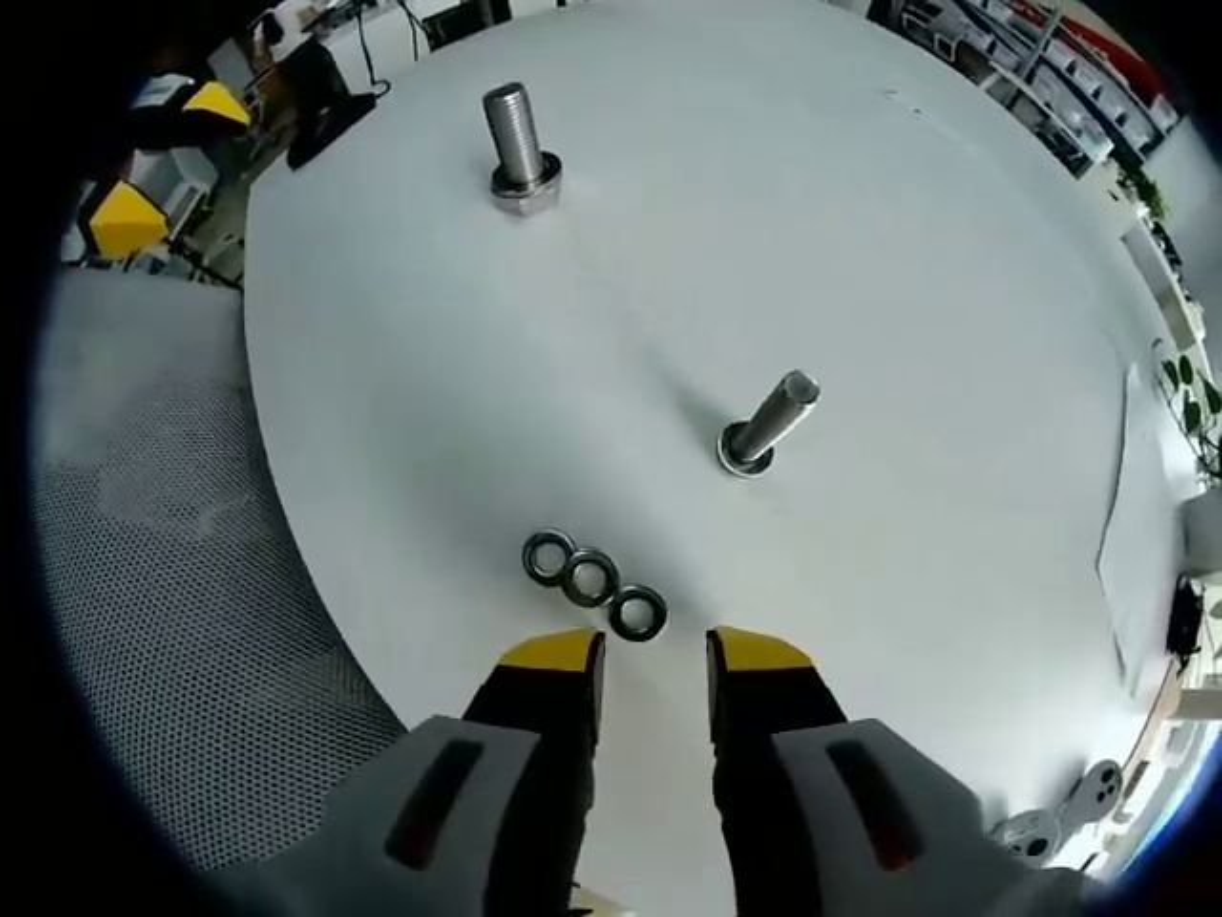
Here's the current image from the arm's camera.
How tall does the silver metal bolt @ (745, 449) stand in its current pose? Its top is 6.2 centimeters up.
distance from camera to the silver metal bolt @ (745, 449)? Roughly 12.5 centimeters from the viewpoint.
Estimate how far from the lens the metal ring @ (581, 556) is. About 13.2 centimeters.
